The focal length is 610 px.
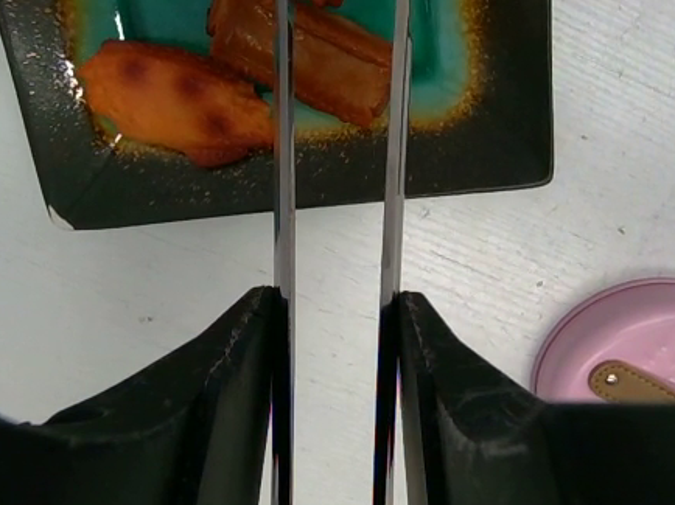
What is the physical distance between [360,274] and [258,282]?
0.157 feet

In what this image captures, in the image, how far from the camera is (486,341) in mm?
294

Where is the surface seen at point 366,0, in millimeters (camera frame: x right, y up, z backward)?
(11, 97, -232)

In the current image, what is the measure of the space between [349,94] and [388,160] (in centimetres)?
3.1

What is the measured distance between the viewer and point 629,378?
267 mm

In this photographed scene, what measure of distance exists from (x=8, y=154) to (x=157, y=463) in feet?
0.83

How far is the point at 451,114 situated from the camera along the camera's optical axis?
0.24 m

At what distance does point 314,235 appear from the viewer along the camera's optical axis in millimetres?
280

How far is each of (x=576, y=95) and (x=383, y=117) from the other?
0.272ft

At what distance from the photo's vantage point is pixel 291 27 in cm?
22.4

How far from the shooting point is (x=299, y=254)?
28.3cm

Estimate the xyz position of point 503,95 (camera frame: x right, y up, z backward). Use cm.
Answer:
(6.4, 6.1, -23.2)

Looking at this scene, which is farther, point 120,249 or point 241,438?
point 120,249

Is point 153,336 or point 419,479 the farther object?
point 153,336

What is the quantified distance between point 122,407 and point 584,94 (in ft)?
0.76

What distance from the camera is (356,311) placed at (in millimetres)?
293

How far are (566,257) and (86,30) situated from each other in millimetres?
225

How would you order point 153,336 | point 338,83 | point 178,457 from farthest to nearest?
point 153,336, point 338,83, point 178,457

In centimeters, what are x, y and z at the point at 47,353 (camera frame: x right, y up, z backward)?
(-14.5, -5.1, -31.2)

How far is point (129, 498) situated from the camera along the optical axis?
6.0cm

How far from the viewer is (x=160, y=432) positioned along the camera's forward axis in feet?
0.23

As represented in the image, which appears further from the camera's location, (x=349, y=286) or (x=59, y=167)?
(x=349, y=286)

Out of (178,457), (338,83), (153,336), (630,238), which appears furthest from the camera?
(153,336)
